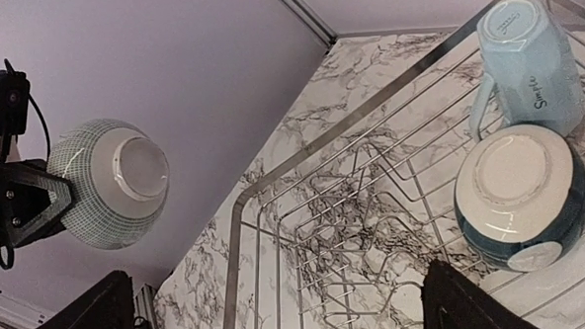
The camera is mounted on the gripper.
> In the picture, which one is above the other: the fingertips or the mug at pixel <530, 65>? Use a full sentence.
In the picture, the mug at pixel <530, 65> is above the fingertips.
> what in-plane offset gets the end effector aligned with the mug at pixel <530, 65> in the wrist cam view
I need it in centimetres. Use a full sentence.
To center the mug at pixel <530, 65> on the tool axis, the gripper moves 17.7 centimetres to the right and 4.0 centimetres up.
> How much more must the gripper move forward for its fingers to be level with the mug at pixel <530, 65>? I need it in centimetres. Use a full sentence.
Counting only the direction the gripper points, the mug at pixel <530, 65> is ahead of the jaw tips by 12.1 centimetres.
